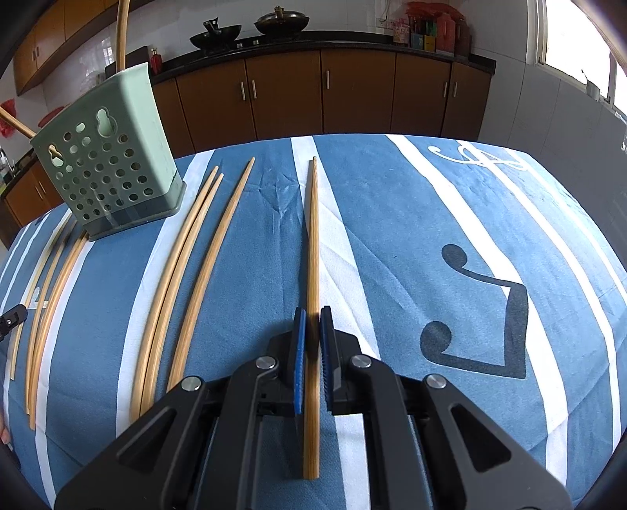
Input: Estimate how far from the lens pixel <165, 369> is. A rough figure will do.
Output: 11 centimetres
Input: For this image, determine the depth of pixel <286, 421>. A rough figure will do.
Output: 9 centimetres
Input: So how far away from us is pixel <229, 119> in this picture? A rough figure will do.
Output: 110 centimetres
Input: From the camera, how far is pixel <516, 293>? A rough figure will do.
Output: 13 centimetres
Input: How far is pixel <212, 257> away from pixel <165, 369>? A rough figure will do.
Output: 8 centimetres
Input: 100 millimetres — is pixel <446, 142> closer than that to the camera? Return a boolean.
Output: False
